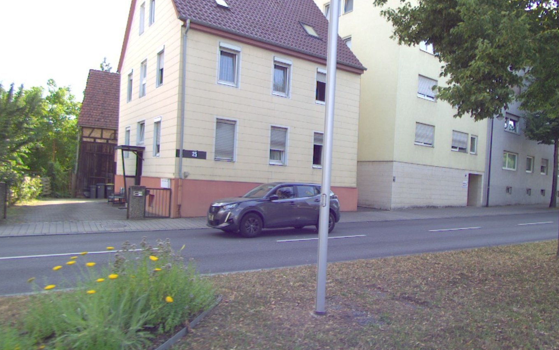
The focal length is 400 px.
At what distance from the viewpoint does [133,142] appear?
64.5ft

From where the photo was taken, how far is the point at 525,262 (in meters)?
6.64

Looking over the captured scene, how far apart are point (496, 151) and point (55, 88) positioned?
35.9 meters

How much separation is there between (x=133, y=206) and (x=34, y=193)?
477 inches

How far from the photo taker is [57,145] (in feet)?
115

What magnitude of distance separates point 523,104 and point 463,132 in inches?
727

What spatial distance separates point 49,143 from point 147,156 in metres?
20.6

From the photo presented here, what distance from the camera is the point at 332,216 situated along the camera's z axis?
42.0 feet

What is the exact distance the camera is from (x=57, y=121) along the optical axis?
3434cm

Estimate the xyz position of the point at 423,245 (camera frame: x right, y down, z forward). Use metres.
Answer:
(3.51, 1.65, 9.73)

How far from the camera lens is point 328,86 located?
4.19 metres

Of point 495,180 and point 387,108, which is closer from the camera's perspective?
point 387,108

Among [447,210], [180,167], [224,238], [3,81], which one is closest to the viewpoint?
[224,238]

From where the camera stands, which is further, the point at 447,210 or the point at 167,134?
the point at 447,210

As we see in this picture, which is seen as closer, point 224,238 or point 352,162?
point 224,238

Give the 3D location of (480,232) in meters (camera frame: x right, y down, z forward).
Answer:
(6.37, 1.74, 12.52)

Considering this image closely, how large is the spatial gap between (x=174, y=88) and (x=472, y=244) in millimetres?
11296

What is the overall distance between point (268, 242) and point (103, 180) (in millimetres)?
23086

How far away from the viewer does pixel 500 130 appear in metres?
29.4

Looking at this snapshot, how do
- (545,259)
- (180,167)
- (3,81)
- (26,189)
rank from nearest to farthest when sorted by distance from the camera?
(545,259) < (180,167) < (3,81) < (26,189)

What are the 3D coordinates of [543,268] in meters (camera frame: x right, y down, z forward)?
(4.20, 1.43, 6.26)

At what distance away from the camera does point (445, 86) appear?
5.73m

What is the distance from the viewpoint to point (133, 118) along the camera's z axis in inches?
778
